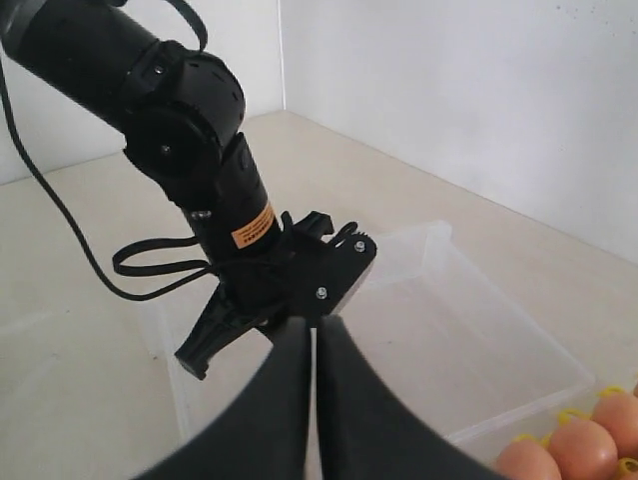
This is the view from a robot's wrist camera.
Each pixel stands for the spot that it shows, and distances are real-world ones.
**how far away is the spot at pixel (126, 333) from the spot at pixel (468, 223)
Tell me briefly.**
Just about 48.2 centimetres.

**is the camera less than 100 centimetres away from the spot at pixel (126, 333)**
yep

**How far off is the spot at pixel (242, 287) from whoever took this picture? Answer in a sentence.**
The depth is 33.2 centimetres.

